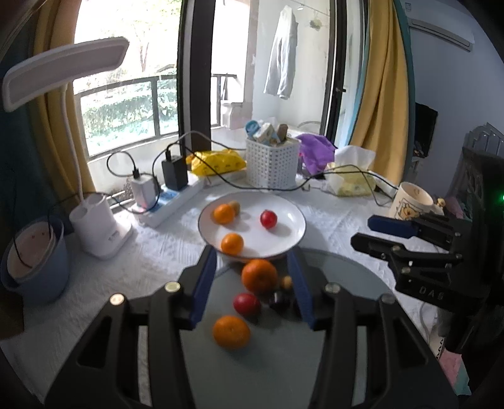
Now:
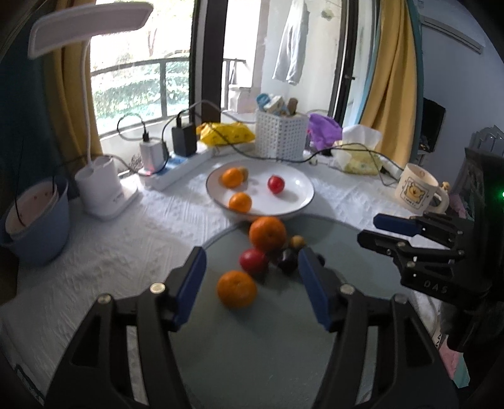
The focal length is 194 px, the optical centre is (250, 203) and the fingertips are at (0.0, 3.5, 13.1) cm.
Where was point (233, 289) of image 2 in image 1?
[228, 334]
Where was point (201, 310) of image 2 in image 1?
[200, 350]
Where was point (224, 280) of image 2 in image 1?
[219, 325]
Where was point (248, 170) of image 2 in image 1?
[239, 204]
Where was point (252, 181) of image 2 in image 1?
[244, 214]
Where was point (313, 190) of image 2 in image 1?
[305, 223]
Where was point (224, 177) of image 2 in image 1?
[216, 214]
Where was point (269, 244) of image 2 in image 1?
[260, 287]
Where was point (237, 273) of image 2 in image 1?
[231, 318]
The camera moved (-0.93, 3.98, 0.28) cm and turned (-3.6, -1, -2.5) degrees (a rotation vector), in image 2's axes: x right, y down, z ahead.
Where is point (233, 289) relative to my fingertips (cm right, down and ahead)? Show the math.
Same point in image 1: (228, 334)
Lens distortion: too large to triangulate
Depth by eye ≈ 16.3 cm
Right of the camera ≈ -1.5 cm
Down from the camera ≈ 7.8 cm
From the fingertips = (right, down, depth) - fingertips = (-1.5, 7.8, 16.3) - (0.0, 3.5, 13.1) = (-1.5, 4.3, 3.2) cm
Between the fingers? no
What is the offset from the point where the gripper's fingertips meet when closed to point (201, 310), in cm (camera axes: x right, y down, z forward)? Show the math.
Same point in image 1: (200, 350)
Lens distortion: too large to triangulate
Depth by eye ≈ 16.9 cm
Right of the camera ≈ -5.0 cm
Down from the camera ≈ 10.9 cm
From the fingertips = (right, down, depth) - fingertips = (-5.0, 10.9, 16.9) - (0.0, 3.5, 13.1) = (-5.0, 7.4, 3.8) cm
Between the fingers? no
